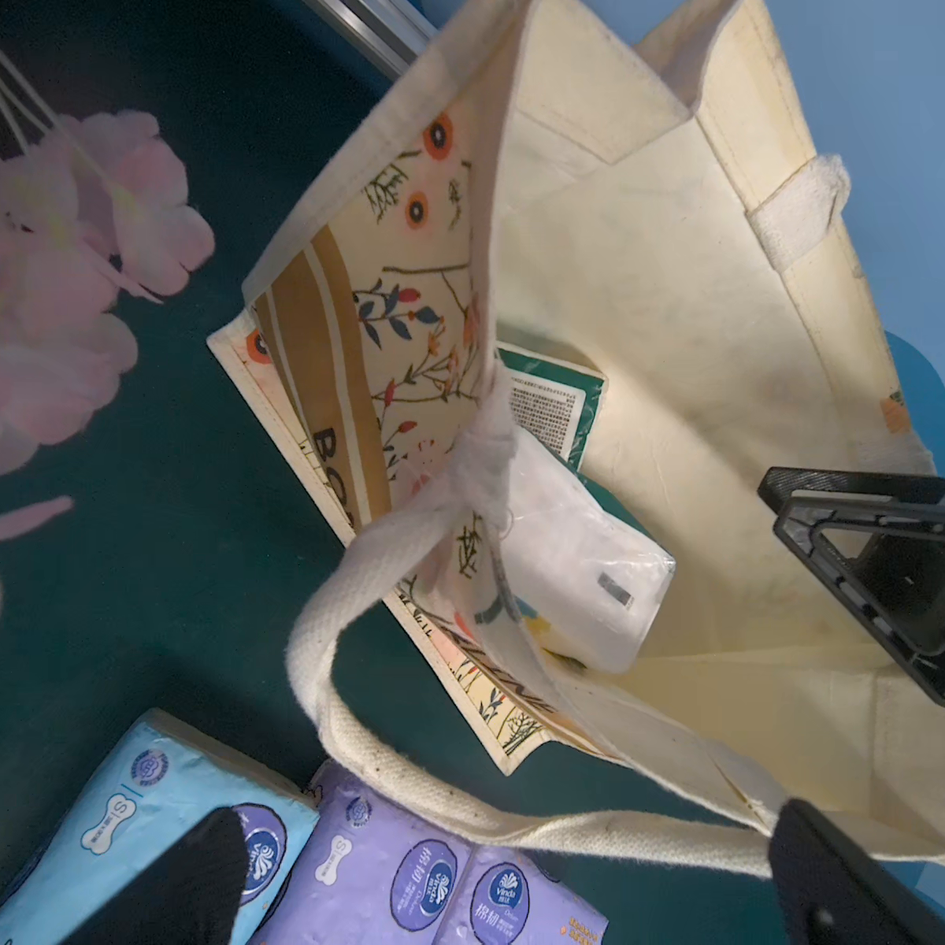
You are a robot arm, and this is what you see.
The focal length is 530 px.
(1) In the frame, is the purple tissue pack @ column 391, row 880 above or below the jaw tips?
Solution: Below
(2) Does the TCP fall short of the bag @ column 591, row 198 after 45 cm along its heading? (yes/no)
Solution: No
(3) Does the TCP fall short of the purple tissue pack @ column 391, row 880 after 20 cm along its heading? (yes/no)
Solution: No
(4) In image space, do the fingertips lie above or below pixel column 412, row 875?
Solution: Above
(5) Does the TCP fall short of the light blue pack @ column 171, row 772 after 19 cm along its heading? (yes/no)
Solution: No
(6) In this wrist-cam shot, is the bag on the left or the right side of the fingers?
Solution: right
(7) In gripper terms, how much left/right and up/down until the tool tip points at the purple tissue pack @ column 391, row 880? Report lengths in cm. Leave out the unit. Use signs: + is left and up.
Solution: [6.9, -22.9]
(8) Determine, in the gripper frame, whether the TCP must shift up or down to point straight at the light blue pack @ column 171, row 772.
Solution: down
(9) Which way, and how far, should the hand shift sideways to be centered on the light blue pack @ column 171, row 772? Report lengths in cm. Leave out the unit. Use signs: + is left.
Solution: 16.2
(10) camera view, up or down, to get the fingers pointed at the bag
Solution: up
